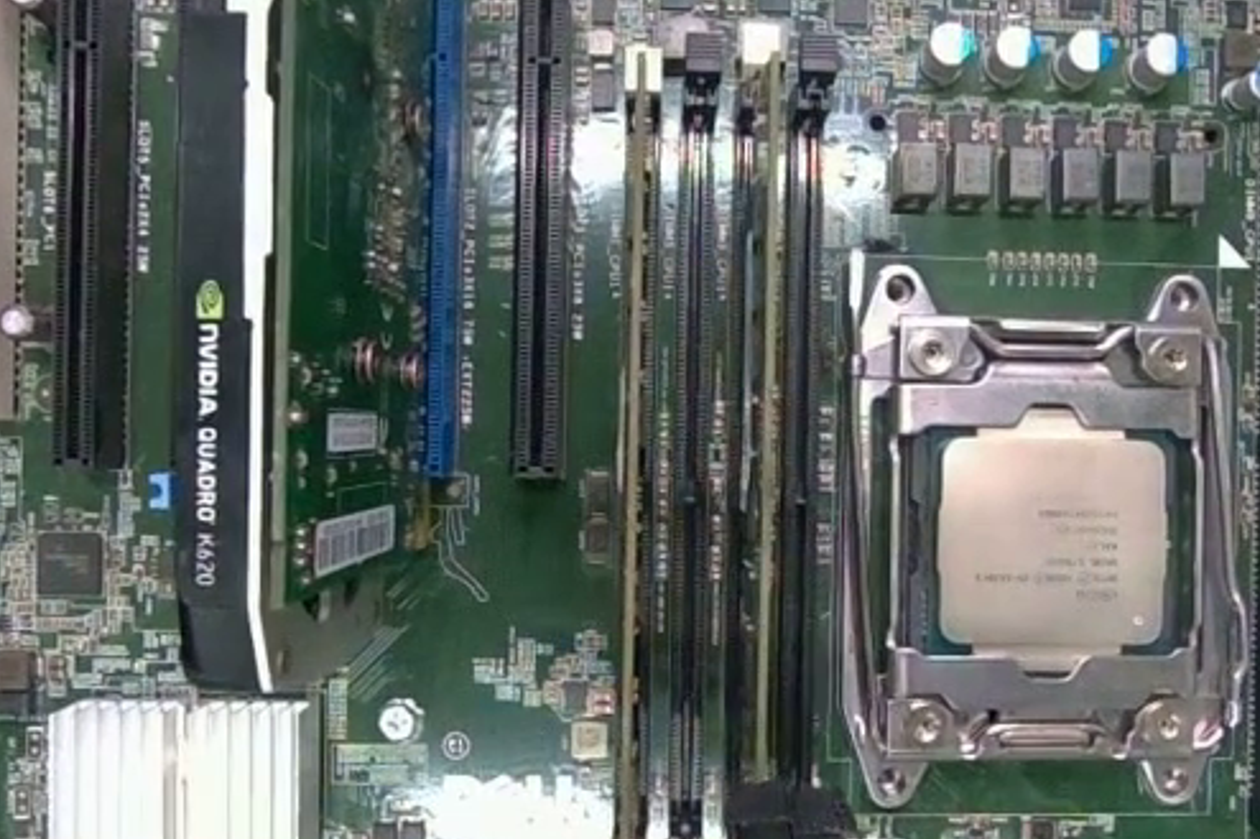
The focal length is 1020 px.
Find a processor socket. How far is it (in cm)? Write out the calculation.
Pixel: (1049, 544)
Edge pixels: (1052, 411), (1052, 669)
Span in pixels = 669 - 411 = 258 px
Physical span: about 4.8 cm
Depth = focal length * physical span / span in pixels = 1020 * 4.8 / 258 = 19.0 cm
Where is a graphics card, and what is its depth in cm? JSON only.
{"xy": [225, 327], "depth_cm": 12.0}
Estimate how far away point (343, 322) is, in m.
0.14
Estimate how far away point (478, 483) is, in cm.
19.0
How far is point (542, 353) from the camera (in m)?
0.19
